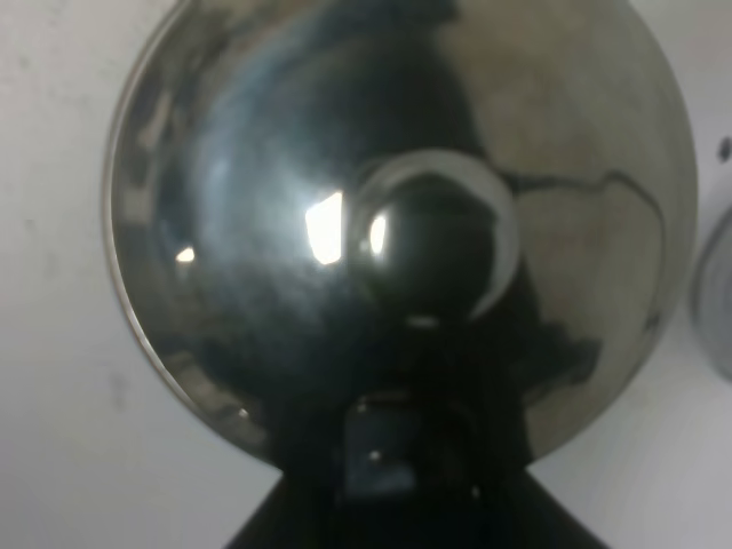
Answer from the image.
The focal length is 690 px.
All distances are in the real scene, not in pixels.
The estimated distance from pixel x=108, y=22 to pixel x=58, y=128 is thirty-four millimetres.
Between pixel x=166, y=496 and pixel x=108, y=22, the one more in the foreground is pixel x=108, y=22.
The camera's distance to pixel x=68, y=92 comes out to two hundred two millimetres.
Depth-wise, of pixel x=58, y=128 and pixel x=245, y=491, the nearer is pixel x=58, y=128.
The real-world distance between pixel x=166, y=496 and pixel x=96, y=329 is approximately sixty-five millimetres.
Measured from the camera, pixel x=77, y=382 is two hundred twenty-two millimetres away.
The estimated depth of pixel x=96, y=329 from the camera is two hundred twenty millimetres.
